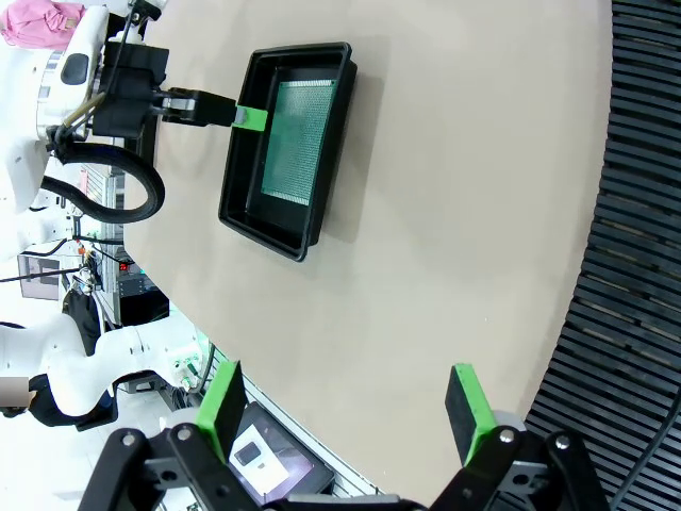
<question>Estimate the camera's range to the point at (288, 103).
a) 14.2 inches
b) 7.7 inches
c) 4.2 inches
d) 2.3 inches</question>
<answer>a</answer>
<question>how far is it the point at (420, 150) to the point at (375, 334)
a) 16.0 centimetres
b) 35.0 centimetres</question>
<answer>a</answer>
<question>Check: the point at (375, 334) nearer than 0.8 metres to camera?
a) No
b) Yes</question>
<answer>b</answer>
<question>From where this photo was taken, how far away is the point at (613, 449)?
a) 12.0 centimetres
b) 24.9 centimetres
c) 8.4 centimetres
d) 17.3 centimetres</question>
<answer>d</answer>
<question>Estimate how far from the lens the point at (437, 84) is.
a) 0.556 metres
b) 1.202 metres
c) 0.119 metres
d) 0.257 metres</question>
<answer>d</answer>
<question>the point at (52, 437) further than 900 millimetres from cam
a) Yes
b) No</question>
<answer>a</answer>
